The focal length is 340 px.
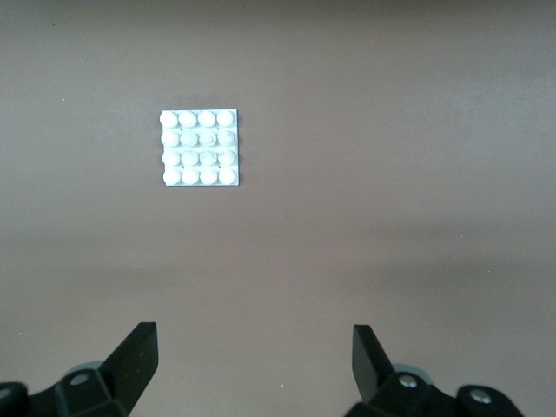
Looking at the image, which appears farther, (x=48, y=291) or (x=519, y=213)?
(x=48, y=291)

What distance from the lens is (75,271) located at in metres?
0.622

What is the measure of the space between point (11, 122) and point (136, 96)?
0.234m

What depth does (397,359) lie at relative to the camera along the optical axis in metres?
0.612

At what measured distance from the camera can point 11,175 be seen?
0.603 metres

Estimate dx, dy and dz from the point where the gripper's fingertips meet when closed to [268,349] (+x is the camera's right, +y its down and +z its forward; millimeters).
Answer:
(-12, 200, 459)

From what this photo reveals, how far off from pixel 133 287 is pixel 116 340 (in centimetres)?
11.6

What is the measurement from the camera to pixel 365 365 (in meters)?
0.126

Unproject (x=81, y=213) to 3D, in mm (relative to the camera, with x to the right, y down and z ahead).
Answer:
(-361, 6, 606)

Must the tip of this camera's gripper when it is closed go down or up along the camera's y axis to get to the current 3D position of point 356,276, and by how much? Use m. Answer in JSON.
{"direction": "down", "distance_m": 0.058}

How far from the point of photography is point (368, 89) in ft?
1.799

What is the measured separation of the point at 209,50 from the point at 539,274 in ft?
2.221

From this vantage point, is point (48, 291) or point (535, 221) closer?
point (535, 221)

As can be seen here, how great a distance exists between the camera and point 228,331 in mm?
622

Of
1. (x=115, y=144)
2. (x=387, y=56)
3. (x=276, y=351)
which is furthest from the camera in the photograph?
(x=276, y=351)

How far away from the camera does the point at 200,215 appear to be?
594 millimetres

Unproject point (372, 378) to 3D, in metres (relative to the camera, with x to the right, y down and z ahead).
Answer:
(0.032, 0.059, 0.116)

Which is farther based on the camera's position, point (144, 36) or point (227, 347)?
point (227, 347)

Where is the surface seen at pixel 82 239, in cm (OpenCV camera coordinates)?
(-36.2, 5.4, 61.3)

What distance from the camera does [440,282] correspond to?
587 millimetres

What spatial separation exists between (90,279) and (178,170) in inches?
10.58

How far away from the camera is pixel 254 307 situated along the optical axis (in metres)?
0.613

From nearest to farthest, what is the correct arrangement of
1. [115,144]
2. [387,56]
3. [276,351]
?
[387,56]
[115,144]
[276,351]

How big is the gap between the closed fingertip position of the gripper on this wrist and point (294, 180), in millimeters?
428

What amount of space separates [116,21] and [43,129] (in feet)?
0.745

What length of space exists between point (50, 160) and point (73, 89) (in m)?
0.131

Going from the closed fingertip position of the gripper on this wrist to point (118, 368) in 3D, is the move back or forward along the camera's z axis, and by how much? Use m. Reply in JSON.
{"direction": "back", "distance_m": 0.050}
